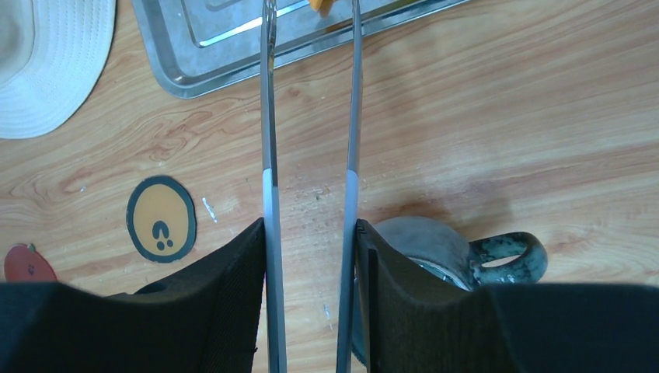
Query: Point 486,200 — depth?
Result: Point 486,200 sits about 24.6 centimeters away.
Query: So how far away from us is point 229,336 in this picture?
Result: 8.1 centimeters from the camera.
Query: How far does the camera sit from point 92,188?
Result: 34.9 centimeters or so.
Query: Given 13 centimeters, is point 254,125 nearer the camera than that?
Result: Nope.
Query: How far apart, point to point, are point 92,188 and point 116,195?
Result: It comes to 3.1 centimeters.
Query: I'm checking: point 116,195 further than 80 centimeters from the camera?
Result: Nope.
